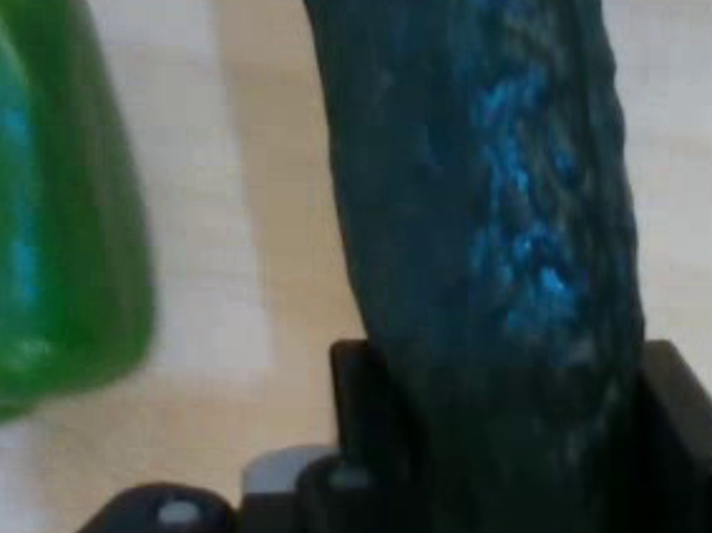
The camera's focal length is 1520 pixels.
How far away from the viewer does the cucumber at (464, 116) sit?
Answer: About 0.159 m
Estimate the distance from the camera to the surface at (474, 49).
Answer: About 0.159 m
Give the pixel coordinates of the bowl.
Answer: I can't answer that: there isn't a bowl in the photo.
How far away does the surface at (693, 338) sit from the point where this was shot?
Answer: About 0.291 m
